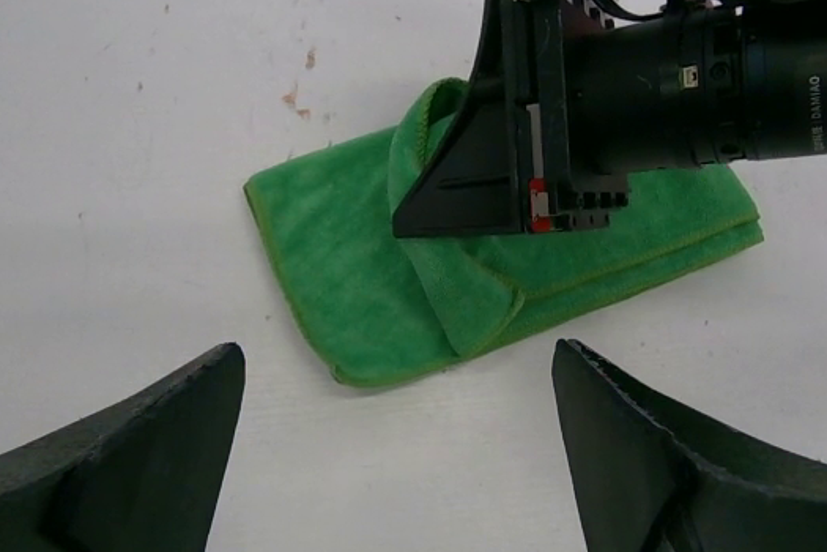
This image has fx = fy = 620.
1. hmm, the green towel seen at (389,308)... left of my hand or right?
left
